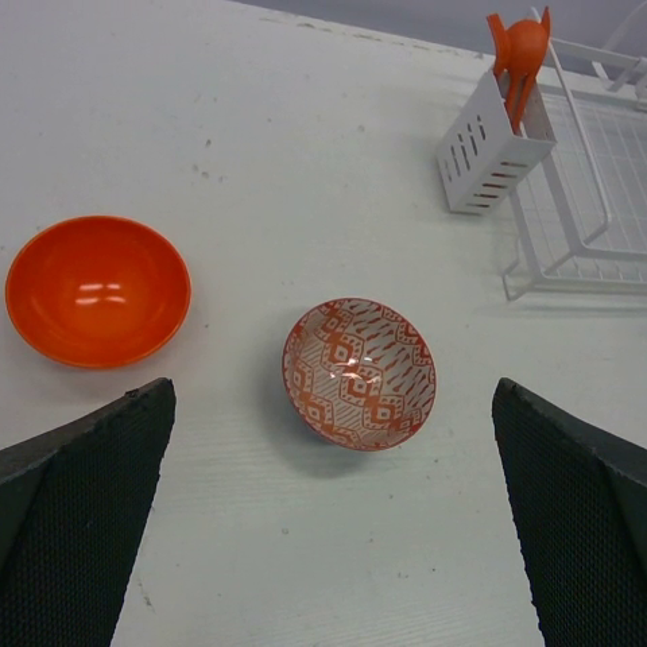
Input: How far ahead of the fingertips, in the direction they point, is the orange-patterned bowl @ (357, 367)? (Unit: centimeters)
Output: 18.2 centimetres
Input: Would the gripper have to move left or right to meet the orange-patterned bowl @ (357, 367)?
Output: right
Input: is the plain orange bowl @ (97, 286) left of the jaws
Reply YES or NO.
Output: YES
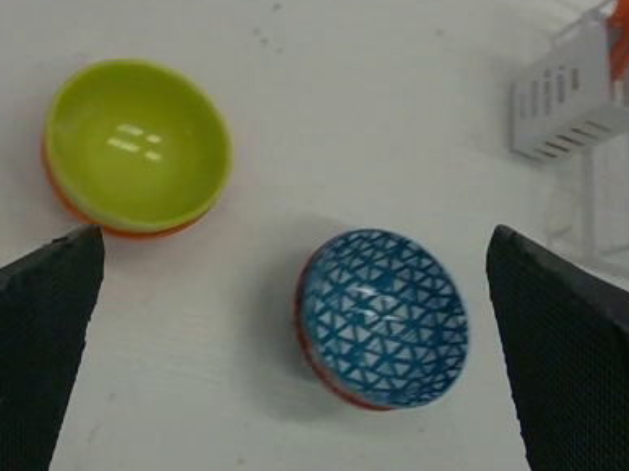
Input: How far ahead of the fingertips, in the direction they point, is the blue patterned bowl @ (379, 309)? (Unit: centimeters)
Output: 14.4 centimetres
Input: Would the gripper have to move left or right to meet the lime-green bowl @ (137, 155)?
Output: left
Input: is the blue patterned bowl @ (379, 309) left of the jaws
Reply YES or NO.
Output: NO
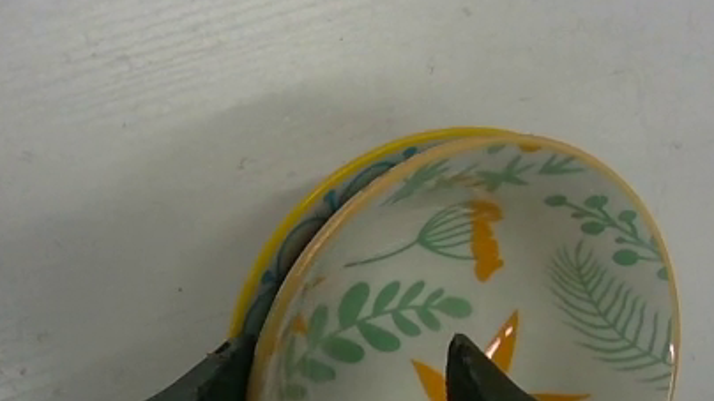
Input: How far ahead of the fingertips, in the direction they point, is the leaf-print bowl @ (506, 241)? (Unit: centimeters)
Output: 5.5 centimetres
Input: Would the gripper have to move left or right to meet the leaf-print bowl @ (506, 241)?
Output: right
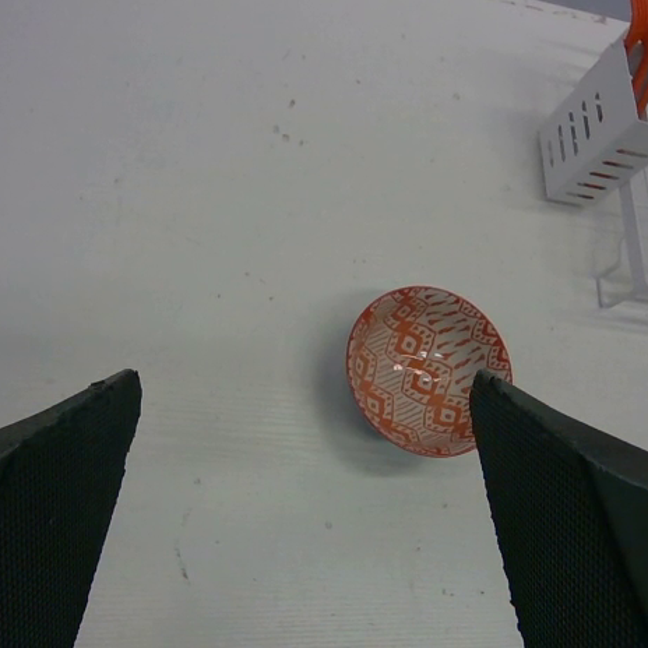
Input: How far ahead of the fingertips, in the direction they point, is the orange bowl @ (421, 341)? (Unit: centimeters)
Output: 17.9 centimetres
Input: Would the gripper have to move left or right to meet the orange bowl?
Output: right
